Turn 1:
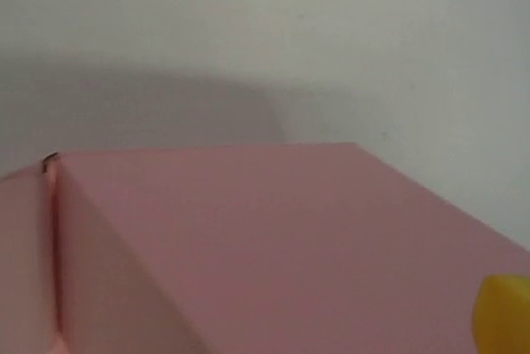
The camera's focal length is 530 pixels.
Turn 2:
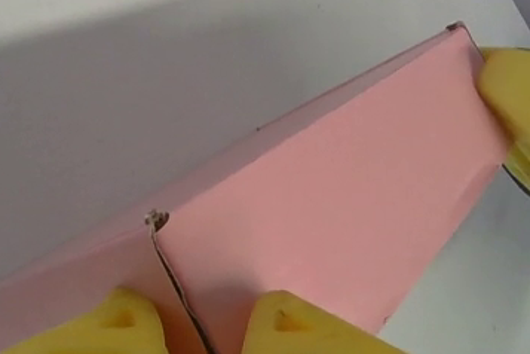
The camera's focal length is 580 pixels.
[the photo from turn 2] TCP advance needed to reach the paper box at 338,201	0.023 m
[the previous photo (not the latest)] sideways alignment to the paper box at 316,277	right 0.024 m
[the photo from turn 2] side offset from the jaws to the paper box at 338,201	right 0.018 m
